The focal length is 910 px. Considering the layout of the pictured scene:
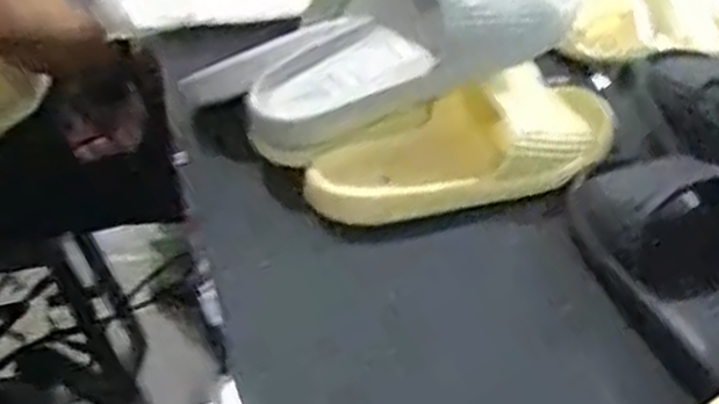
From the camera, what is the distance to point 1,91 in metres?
0.97

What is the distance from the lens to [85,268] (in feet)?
4.20

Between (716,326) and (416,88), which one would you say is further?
(416,88)

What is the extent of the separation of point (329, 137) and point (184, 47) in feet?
0.79

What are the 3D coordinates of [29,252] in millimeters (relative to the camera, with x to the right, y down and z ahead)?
(-392, 66, 1205)

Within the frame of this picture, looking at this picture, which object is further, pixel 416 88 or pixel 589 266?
pixel 416 88

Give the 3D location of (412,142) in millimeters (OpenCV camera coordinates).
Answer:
(42, -45, 700)

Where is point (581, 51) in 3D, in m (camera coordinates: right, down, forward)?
(0.193, -0.131, 0.786)

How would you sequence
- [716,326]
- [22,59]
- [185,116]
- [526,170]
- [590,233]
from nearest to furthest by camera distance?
1. [716,326]
2. [590,233]
3. [526,170]
4. [185,116]
5. [22,59]

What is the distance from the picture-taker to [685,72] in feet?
2.29

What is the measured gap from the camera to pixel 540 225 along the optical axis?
2.039 ft

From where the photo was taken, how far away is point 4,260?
121.0 cm

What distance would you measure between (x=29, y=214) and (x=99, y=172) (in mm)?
112

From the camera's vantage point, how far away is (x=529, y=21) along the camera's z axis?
26.34 inches

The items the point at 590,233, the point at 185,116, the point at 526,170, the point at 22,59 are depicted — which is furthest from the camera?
the point at 22,59

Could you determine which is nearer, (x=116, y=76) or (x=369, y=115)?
(x=369, y=115)

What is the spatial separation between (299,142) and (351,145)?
0.04 m

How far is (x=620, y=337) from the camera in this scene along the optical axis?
2.045 feet

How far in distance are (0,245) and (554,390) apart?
78.3 centimetres

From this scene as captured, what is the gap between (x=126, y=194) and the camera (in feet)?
3.68

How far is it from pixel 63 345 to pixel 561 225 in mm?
624

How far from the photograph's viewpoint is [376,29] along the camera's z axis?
0.71m

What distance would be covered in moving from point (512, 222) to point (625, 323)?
0.11 metres
